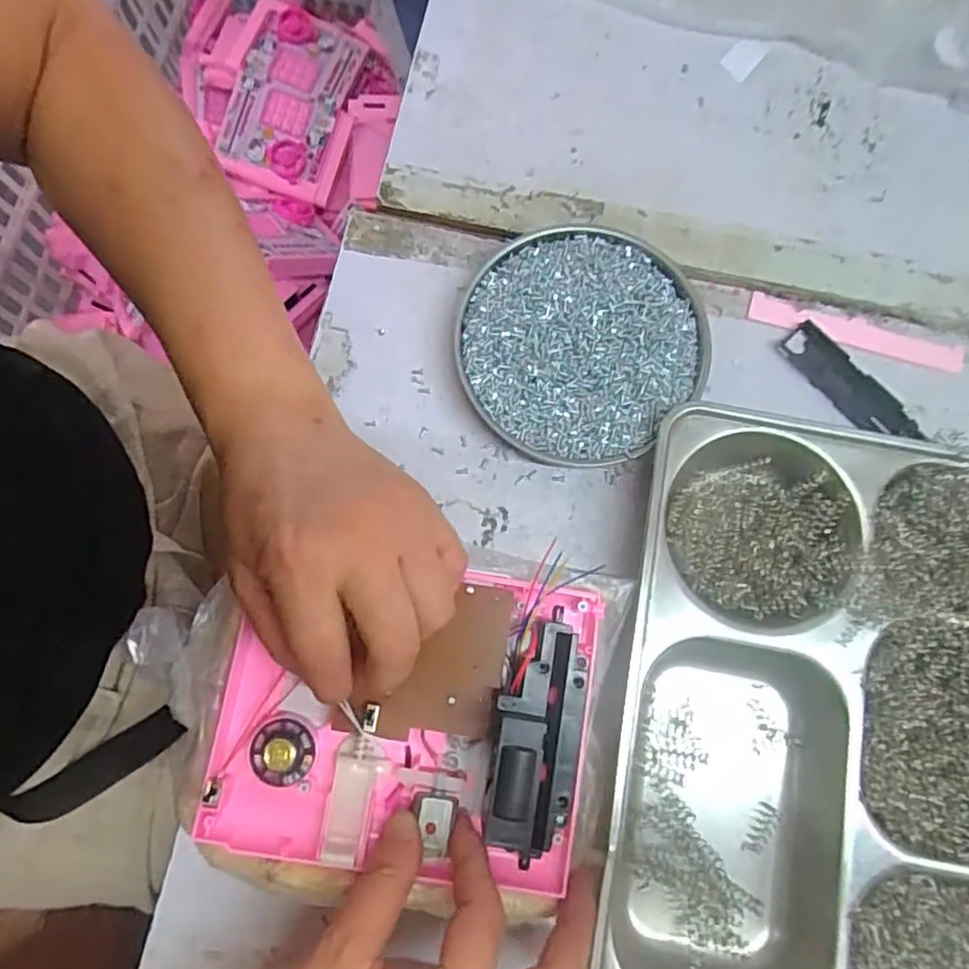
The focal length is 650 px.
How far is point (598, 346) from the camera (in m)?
0.34
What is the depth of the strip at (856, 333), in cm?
37.4
